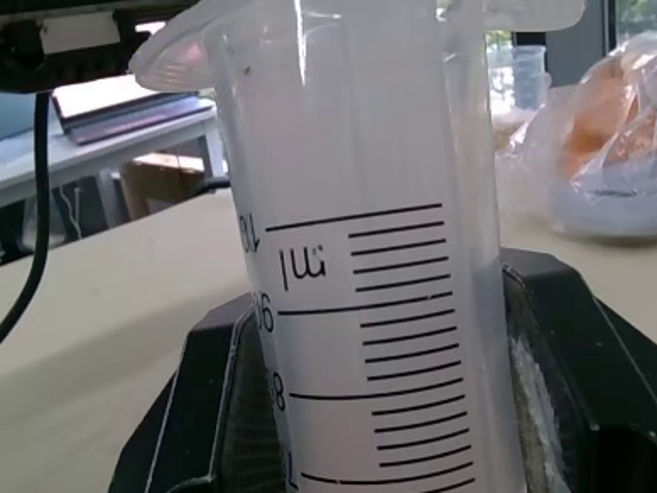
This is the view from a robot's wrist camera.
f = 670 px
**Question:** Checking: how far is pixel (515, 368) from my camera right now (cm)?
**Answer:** 8.3 cm

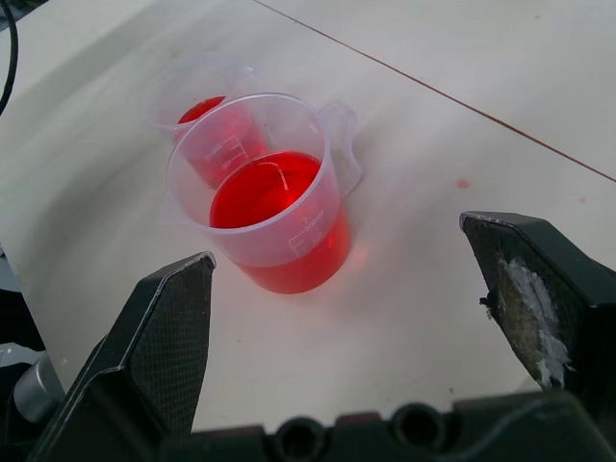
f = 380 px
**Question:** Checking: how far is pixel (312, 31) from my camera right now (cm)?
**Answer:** 38.4 cm

